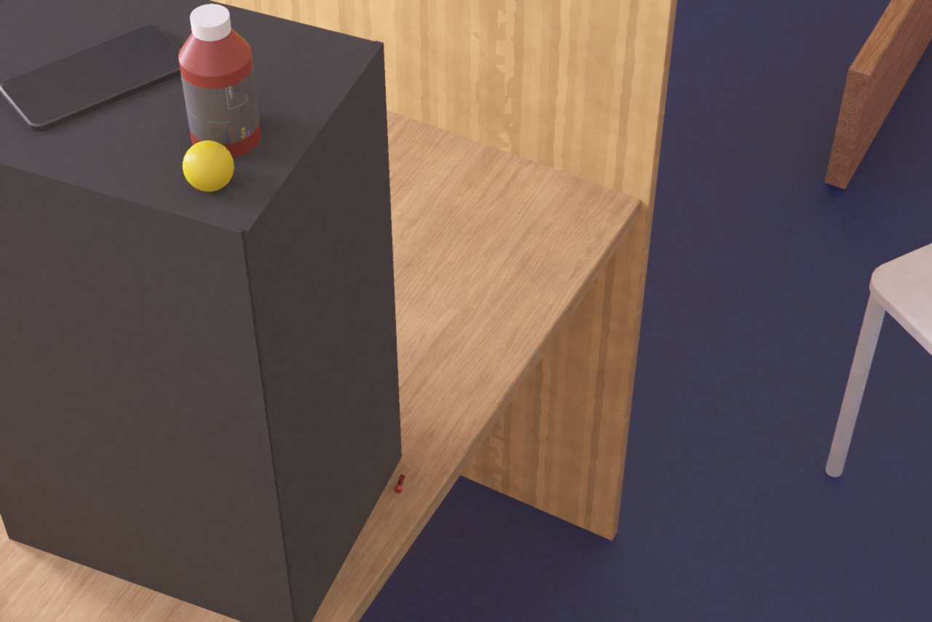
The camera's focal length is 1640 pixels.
[INFO] sensor-to-phone near 92,77 distance (meters): 1.4
[INFO] sensor-to-bottle near 219,82 distance (meters): 1.3
[INFO] sensor-to-ball near 208,166 distance (meters): 1.3
[INFO] sensor-to-point 380,415 distance (meters): 1.7
[INFO] sensor-to-point 223,418 distance (meters): 1.5
[INFO] sensor-to-point 359,445 distance (meters): 1.7
[INFO] farther one between point 675,92 and point 528,435: point 675,92
[INFO] sensor-to-point 35,487 distance (meters): 1.7
